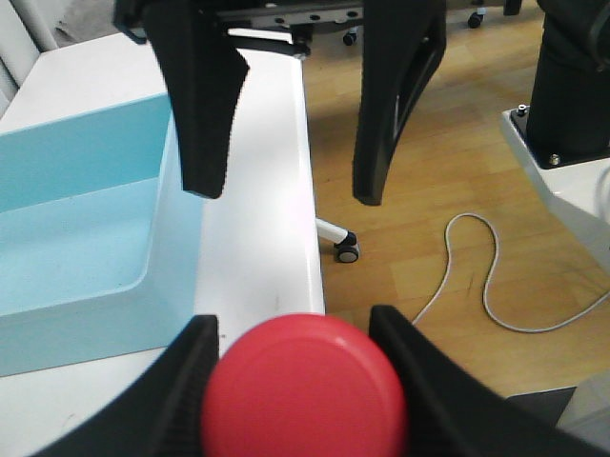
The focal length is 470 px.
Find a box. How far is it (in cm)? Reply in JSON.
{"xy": [100, 224], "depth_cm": 51.4}
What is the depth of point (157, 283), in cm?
33.8
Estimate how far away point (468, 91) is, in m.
1.671
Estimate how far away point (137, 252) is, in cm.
47.4
